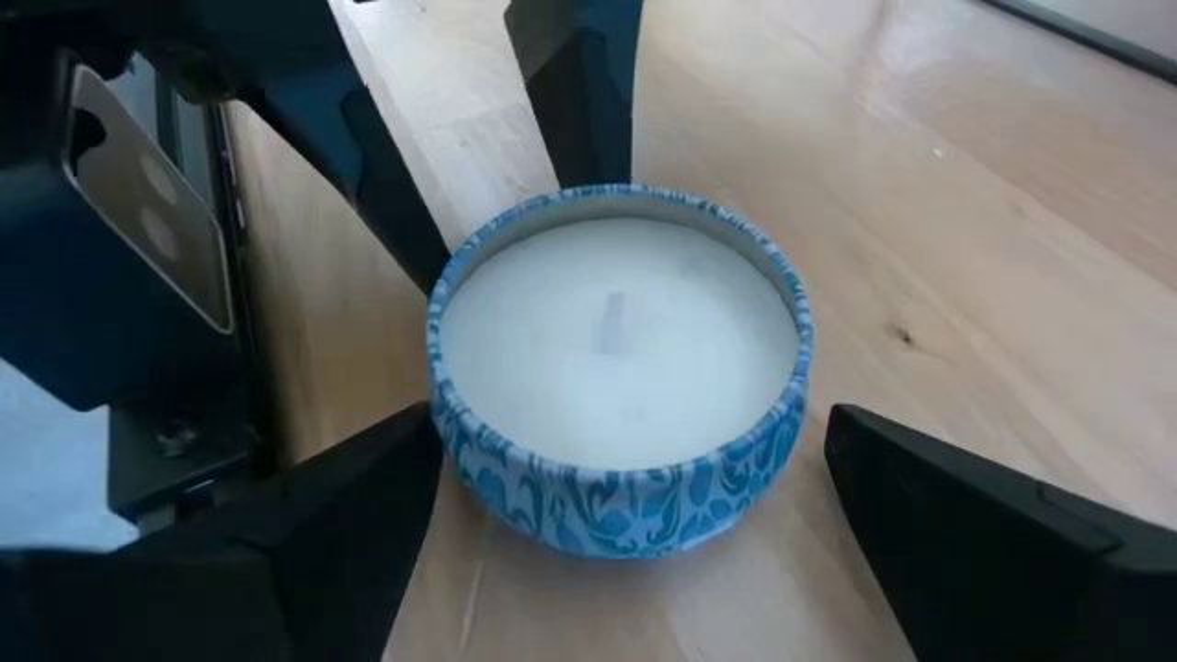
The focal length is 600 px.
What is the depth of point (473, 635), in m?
0.098
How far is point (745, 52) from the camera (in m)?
0.210
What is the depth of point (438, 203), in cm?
16.5
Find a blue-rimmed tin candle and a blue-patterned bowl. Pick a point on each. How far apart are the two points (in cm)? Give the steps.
Blue-rimmed tin candle: pixel (618, 333), depth ≈ 9.6 cm
Blue-patterned bowl: pixel (644, 513), depth ≈ 7.7 cm
Gap in the image plane ≈ 2.3 cm
Depth gap = 9.6 - 7.7 = 1.9 cm
Straight-line distance = √(gap in the image plane² + depth gap²) = √(2.3² + 1.9²) = 3.0 cm
